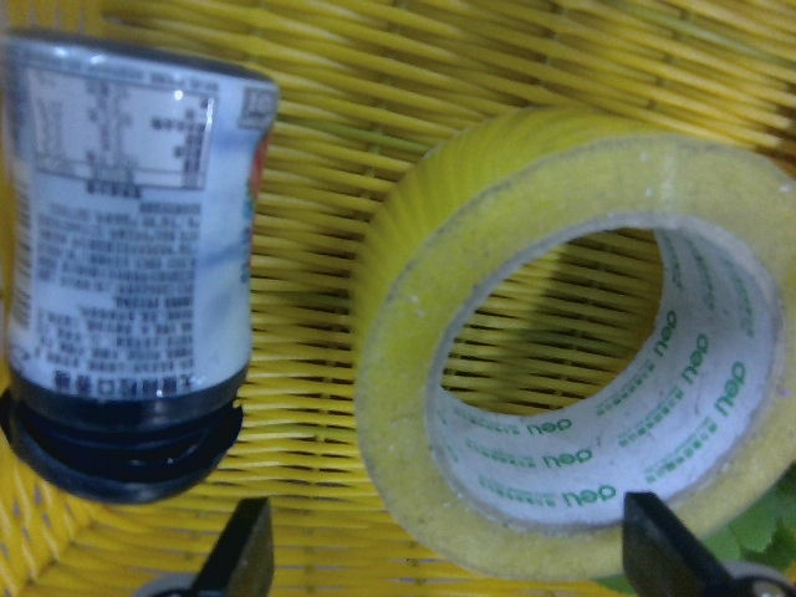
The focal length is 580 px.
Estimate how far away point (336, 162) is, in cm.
14.8
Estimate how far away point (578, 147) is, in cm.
10.2
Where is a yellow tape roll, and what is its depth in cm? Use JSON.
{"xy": [406, 300], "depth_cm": 11.0}
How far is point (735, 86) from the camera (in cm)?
15.2
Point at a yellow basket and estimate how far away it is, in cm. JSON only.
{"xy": [373, 76], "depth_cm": 14.1}
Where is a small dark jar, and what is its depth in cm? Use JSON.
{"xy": [123, 249], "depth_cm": 9.9}
